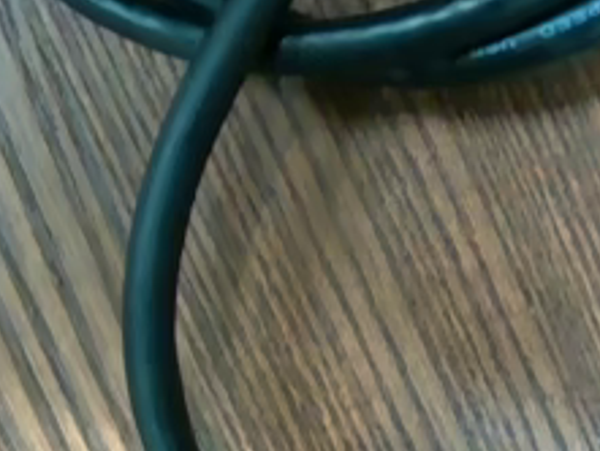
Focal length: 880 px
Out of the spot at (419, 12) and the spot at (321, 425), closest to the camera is the spot at (419, 12).
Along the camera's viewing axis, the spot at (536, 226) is 10.0 cm out.
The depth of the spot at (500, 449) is 10.5 cm.
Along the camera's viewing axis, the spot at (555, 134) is 9.8 cm out.
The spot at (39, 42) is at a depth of 10.3 cm.
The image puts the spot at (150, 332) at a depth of 9.5 cm.
